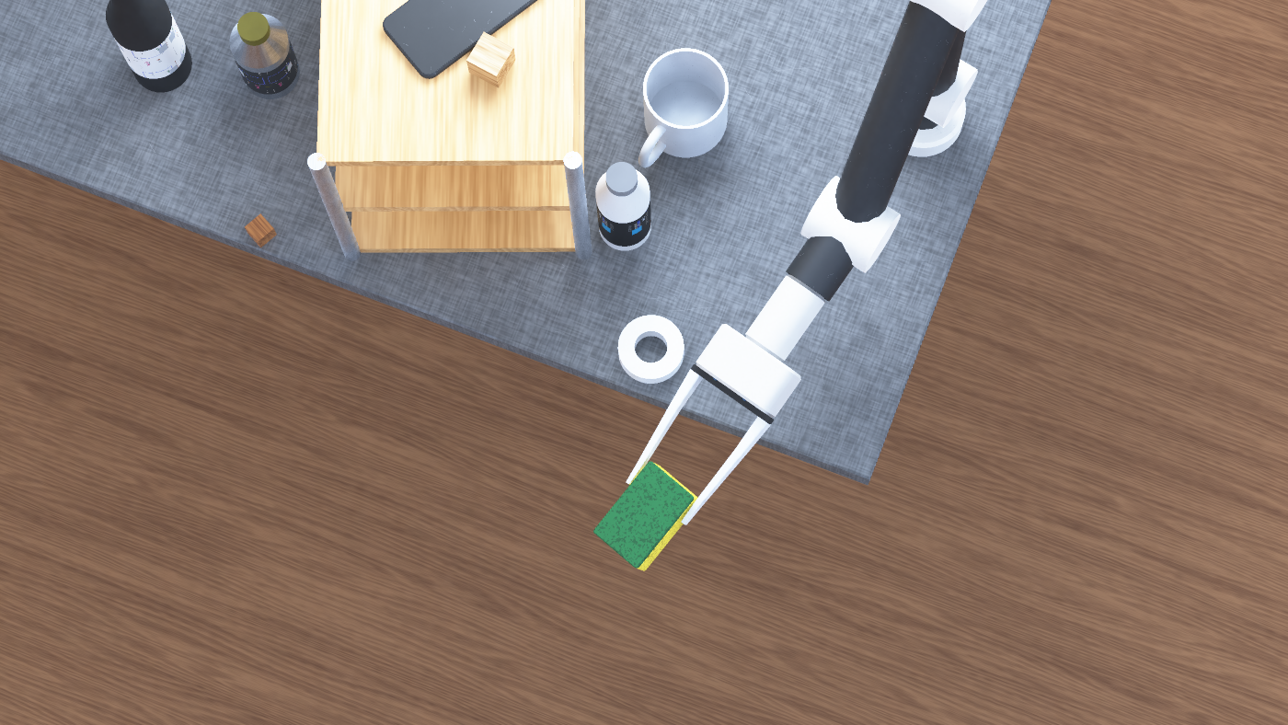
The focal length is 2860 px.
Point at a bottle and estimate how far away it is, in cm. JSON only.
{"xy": [264, 55], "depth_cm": 276.6}
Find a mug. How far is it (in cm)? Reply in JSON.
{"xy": [684, 105], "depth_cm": 284.9}
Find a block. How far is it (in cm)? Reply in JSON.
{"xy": [260, 230], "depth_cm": 280.5}
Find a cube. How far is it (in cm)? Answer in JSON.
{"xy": [490, 60], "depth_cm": 253.5}
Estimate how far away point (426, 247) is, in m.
2.81
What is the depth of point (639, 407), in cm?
356.0
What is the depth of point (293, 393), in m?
3.57
